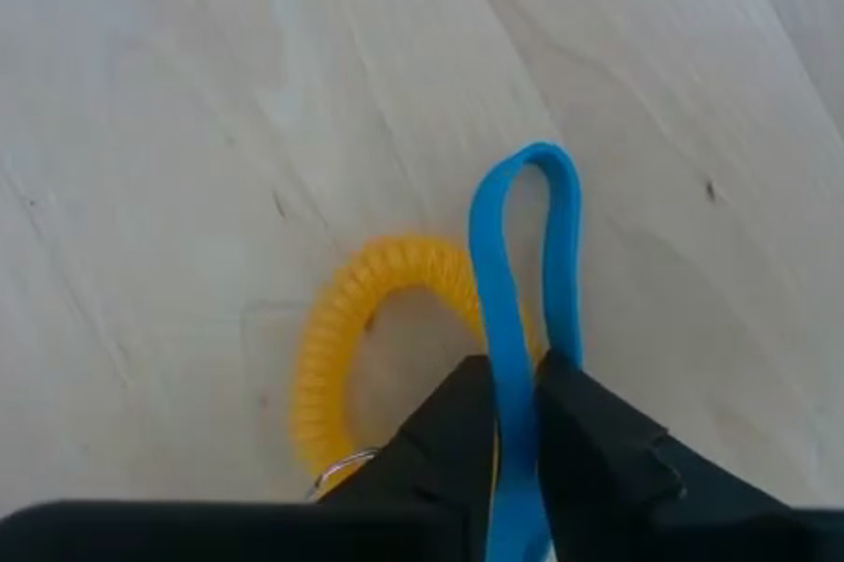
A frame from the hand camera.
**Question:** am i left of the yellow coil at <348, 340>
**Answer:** No

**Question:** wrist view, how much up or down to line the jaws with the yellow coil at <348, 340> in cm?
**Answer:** up 0.7

